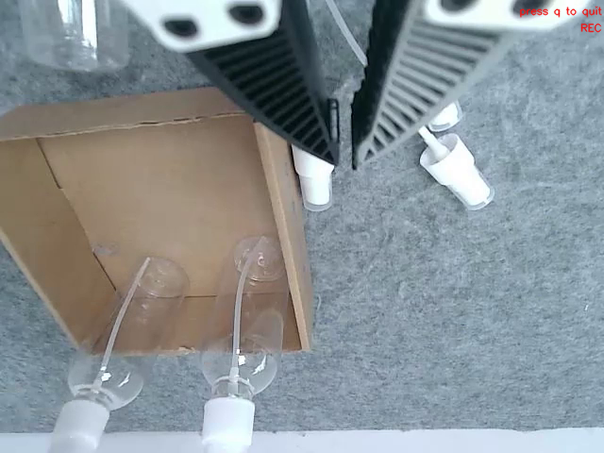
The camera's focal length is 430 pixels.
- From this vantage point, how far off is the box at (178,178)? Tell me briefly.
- The camera is separated from the box at (178,178) by 0.279 metres.
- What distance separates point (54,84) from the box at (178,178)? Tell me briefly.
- The distance of point (54,84) from the box at (178,178) is about 0.085 metres.
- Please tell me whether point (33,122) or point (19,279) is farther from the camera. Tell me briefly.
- Measured from the camera, the farther of point (33,122) and point (19,279) is point (19,279).
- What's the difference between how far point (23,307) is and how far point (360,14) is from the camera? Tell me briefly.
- Seen from the camera, point (23,307) lies further off than point (360,14) by about 0.148 metres.
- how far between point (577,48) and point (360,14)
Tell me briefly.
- The distance from point (577,48) to point (360,14) is 0.111 metres.
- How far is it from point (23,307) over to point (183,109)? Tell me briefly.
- The direct distance between point (23,307) and point (183,109) works out to 0.264 metres.
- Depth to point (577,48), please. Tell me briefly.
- The distance from the camera to point (577,48) is 0.213 metres.
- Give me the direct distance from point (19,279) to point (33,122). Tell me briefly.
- The Euclidean distance from point (19,279) to point (33,122) measures 0.178 metres.
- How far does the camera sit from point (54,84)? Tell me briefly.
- The distance between the lens and point (54,84) is 0.234 metres.
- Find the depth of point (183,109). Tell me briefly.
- From where the picture was taken, point (183,109) is about 0.210 metres away.
